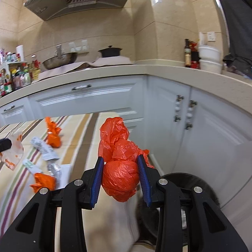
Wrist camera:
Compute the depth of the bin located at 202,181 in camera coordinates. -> about 33.8 cm
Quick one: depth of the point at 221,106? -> about 26.0 cm
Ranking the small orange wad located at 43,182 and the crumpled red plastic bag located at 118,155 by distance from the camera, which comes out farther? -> the small orange wad
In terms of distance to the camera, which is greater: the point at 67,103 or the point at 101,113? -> the point at 67,103
